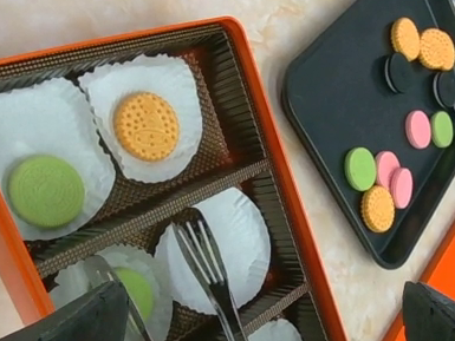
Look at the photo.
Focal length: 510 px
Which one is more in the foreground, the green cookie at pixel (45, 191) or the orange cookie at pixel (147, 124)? The green cookie
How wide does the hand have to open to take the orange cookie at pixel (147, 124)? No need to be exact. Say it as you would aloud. Forty-eight millimetres
